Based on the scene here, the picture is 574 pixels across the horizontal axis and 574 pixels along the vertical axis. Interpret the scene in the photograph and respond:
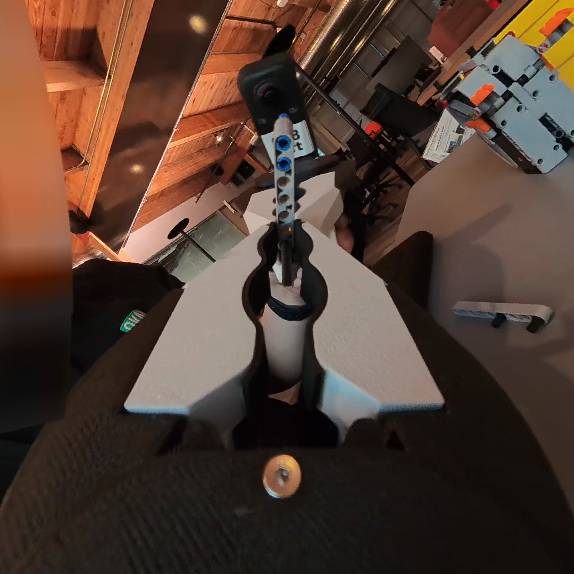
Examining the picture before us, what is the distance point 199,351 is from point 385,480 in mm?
46

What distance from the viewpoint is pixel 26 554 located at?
4.7cm

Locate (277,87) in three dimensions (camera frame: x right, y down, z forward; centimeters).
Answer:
(-0.8, -15.3, 22.8)

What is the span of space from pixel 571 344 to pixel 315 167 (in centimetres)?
18.1

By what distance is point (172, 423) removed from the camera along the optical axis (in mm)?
65

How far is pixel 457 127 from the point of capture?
1.34 metres

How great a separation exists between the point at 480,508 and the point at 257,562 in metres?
0.03

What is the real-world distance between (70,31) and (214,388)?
13.213ft

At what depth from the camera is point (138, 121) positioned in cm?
337.8

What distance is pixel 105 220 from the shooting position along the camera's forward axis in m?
4.61

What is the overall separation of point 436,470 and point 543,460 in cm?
2.1

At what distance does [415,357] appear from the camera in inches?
2.99

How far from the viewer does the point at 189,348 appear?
0.08 m

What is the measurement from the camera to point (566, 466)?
0.13 metres

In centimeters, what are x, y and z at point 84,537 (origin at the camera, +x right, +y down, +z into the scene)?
(-2.8, 3.3, 4.8)

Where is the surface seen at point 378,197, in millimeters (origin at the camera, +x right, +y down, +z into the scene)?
(1305, -1338, 4542)

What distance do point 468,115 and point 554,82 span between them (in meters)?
0.07

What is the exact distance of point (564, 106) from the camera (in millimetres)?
260
